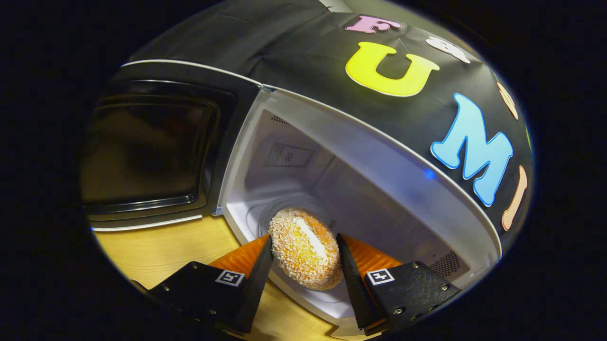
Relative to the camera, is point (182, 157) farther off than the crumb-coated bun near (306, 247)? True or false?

True.

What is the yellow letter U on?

the black cover

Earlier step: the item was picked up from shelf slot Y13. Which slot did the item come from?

shelf slot Y13

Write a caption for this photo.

A two-fingered gripper holds a bread roll in front of an open microwave.

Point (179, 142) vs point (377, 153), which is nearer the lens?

point (377, 153)

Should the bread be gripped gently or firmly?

Gently

